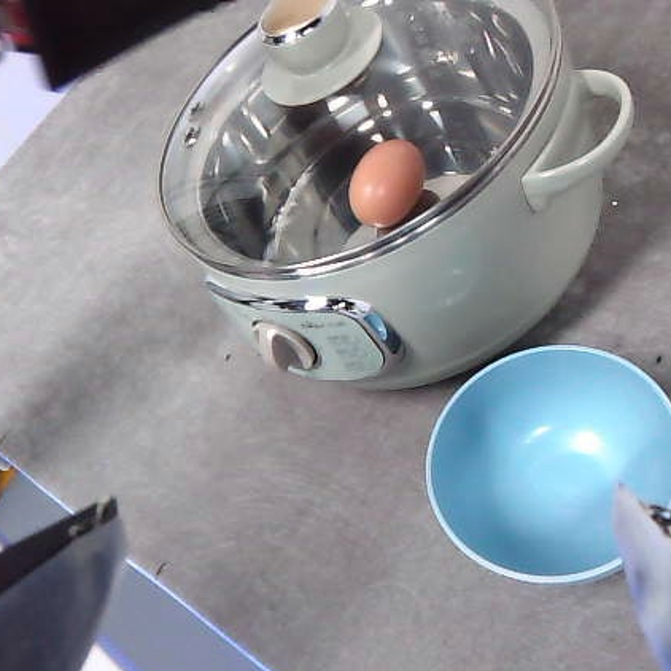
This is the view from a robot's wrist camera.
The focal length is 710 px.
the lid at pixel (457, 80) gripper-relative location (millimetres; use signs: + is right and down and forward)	(+50, -84, +358)
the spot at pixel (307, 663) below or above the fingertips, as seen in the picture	below
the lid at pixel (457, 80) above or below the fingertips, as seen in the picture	above
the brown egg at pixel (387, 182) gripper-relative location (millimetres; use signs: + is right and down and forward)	(+7, -27, +328)
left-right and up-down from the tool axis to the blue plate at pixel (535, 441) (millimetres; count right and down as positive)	(+86, +98)
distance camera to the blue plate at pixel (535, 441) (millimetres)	385
